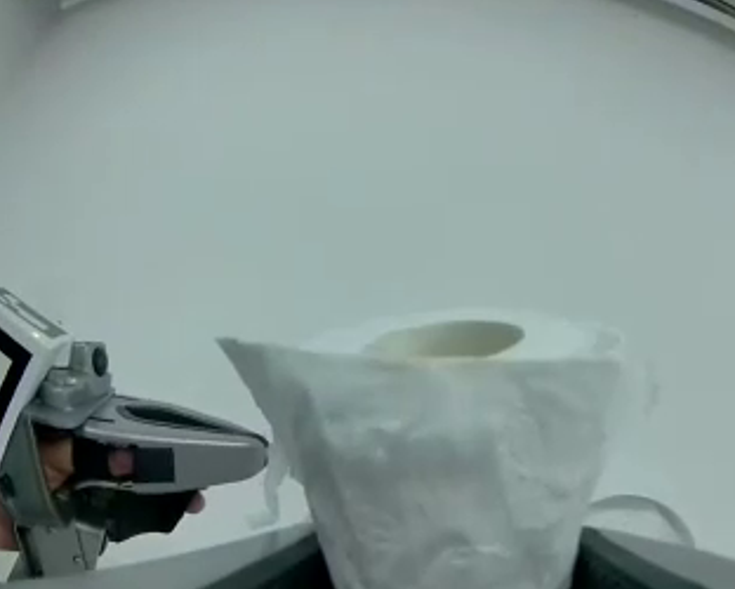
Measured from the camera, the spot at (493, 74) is 855 millimetres away.
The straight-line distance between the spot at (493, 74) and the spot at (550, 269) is 564 millimetres.
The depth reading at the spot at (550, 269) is 710 millimetres.
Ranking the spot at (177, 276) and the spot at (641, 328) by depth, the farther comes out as the spot at (177, 276).
